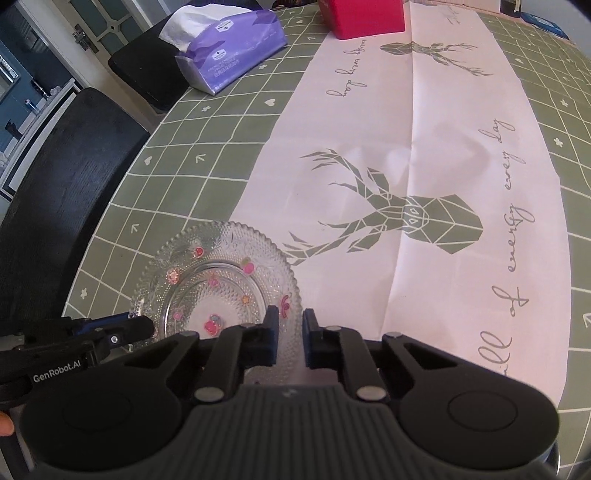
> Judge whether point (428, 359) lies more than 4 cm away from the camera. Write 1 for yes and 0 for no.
1
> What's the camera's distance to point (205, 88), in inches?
Approximately 13.6 in.
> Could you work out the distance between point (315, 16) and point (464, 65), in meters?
Roughly 0.326 m.
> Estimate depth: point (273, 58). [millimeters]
Somewhere near 355 mm.
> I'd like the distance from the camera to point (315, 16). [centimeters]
Somewhere near 40.5 cm.
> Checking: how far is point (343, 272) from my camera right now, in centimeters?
Estimated at 19.2 cm.
